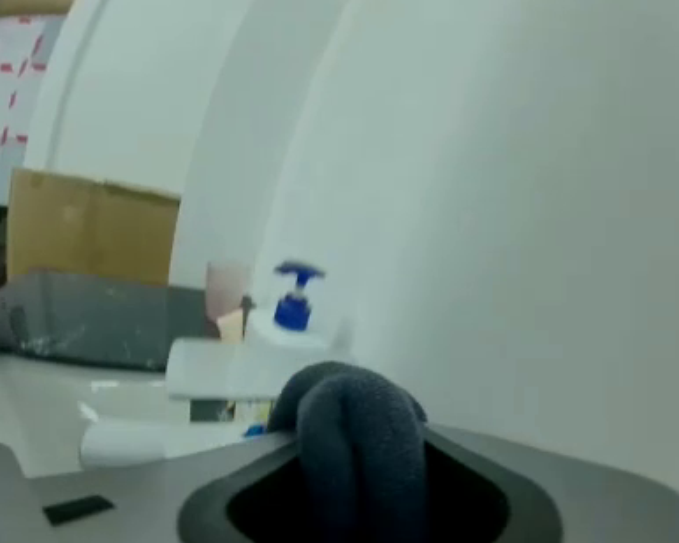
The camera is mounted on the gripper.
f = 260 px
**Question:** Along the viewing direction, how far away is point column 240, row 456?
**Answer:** Approximately 71 mm.

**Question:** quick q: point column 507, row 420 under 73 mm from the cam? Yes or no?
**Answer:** No.

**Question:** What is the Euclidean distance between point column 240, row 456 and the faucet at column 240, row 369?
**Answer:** Approximately 50 mm.

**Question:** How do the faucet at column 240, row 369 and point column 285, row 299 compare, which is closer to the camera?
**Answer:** The faucet at column 240, row 369.

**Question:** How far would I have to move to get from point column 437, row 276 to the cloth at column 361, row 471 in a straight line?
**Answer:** Approximately 139 mm.

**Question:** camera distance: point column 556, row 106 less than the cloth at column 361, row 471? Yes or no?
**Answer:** No.

